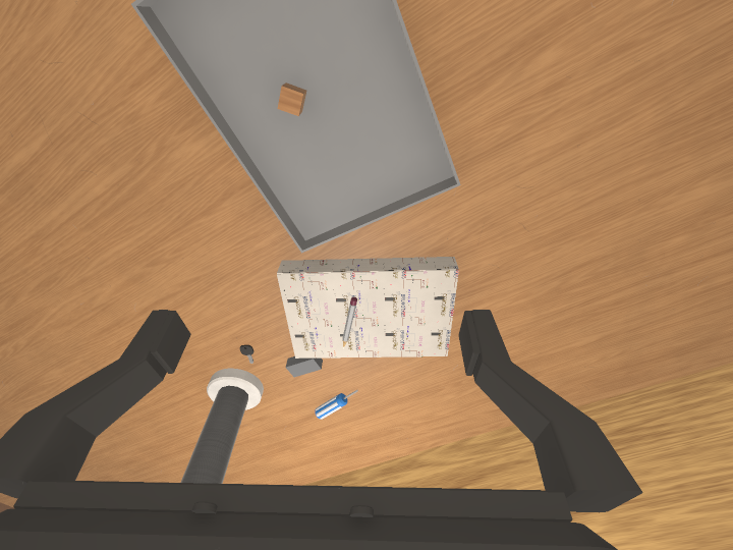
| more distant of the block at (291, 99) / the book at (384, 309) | book |
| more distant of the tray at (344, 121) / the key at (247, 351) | key |
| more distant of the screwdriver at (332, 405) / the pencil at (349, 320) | screwdriver |
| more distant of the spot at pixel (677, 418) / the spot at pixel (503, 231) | spot at pixel (677, 418) |
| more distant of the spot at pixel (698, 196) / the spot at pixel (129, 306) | spot at pixel (129, 306) |
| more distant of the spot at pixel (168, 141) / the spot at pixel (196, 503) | spot at pixel (168, 141) |
